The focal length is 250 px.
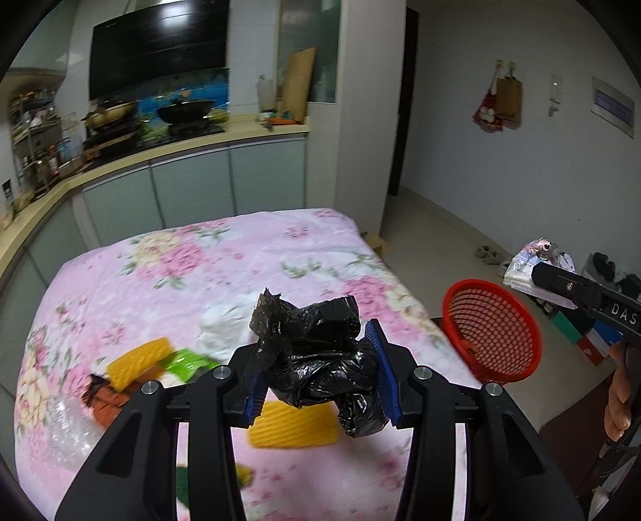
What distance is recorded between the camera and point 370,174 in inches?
41.67

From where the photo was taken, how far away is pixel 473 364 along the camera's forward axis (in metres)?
0.255

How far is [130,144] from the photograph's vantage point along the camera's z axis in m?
0.787

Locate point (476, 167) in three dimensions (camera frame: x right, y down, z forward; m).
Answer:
(1.266, -0.801, 1.590)

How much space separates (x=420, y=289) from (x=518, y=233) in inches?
40.83

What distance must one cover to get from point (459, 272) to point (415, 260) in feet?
1.070

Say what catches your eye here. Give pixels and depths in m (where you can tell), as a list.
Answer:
- pink floral table [248, 256]: 0.374 m
- green wrapper [186, 362]: 0.198 m
- crumpled black plastic bag [316, 360]: 0.091 m
- basket [492, 332]: 0.393 m
- brown wrapper [106, 400]

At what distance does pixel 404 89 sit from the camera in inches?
68.10

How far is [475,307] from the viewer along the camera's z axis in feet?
1.327

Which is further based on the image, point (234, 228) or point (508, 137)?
point (508, 137)

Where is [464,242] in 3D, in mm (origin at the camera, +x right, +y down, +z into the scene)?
(1185, -197, 1768)

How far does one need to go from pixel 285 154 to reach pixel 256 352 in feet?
3.799

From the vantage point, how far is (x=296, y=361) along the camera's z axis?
0.090 m

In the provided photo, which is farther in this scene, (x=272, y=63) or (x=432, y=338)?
(x=272, y=63)

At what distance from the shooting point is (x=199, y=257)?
365 mm

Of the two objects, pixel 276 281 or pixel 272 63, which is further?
pixel 272 63

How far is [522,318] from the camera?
330 millimetres

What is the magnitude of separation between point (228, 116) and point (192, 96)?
11.16 inches
